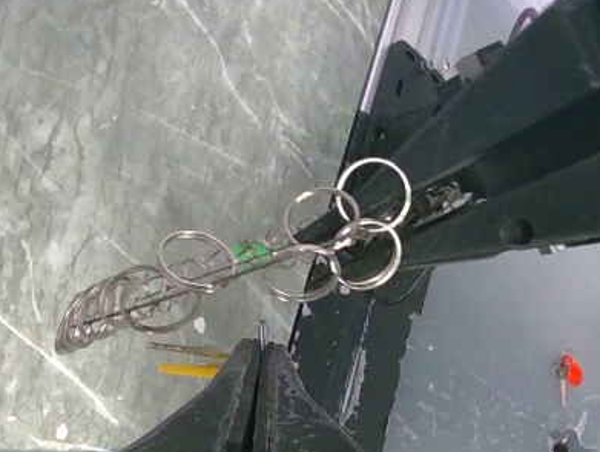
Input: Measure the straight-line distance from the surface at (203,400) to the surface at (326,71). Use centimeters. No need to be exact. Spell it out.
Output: Forty-two centimetres.
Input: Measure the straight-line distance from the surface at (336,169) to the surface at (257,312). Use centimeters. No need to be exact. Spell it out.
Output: Fourteen centimetres.
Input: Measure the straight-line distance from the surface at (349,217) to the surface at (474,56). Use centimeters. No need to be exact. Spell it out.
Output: Nine centimetres.
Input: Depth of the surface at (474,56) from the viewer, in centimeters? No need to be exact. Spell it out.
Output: Twenty-three centimetres.
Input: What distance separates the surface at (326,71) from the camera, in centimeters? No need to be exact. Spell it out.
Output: Forty-nine centimetres.
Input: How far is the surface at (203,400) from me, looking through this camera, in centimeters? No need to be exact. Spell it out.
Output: Ten centimetres.
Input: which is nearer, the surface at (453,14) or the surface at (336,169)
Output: The surface at (336,169).
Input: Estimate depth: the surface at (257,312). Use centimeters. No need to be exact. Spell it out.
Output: Forty-two centimetres.
